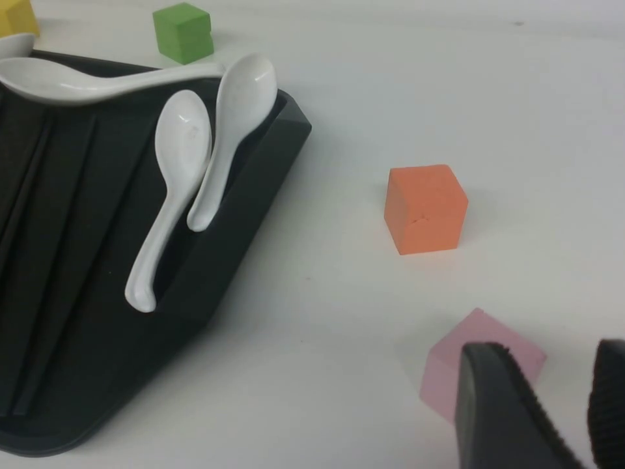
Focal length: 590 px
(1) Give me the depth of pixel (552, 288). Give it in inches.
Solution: ~12.4 inches
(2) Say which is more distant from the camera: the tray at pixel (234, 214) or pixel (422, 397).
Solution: the tray at pixel (234, 214)
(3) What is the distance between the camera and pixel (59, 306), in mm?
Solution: ~303 millimetres
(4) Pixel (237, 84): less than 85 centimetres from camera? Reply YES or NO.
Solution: YES
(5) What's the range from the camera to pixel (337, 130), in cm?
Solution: ~44.5 centimetres
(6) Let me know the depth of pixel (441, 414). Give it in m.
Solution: ~0.260 metres
